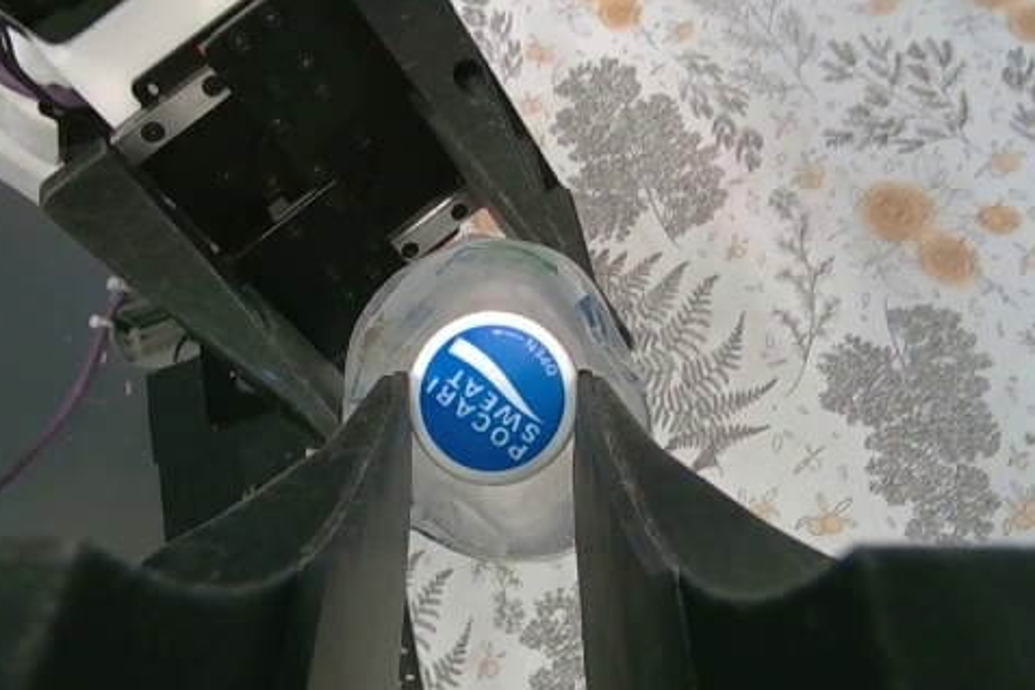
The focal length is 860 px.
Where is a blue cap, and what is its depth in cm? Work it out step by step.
Position in the image: (493, 378)
Edge pixels: (493, 313), (493, 482)
Apparent size = 482 - 313 = 169 px
Real size: about 2.8 cm
Distance = focal length * real size / apparent size = 860 * 2.8 / 169 = 14.2 cm
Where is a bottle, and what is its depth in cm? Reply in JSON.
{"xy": [493, 324], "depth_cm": 14.6}
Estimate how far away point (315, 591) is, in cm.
6.2
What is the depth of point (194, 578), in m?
0.067
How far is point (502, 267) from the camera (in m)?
0.188
